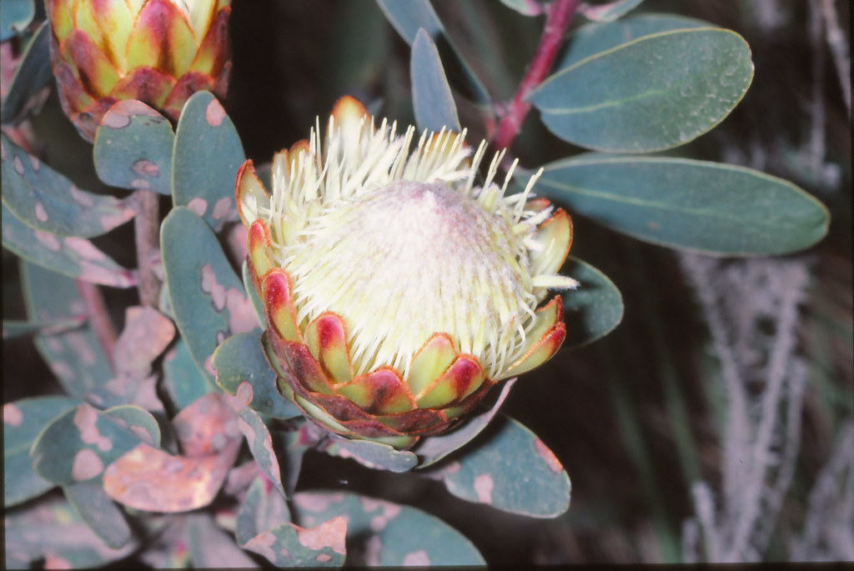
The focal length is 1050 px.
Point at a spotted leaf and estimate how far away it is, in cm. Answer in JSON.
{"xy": [387, 531], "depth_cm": 21.8}
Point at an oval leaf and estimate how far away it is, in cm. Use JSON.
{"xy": [688, 202], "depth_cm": 23.0}
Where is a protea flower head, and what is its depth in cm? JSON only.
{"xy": [398, 277], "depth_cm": 18.6}
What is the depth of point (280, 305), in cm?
17.9
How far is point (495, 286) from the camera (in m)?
0.190
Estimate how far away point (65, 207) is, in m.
0.208
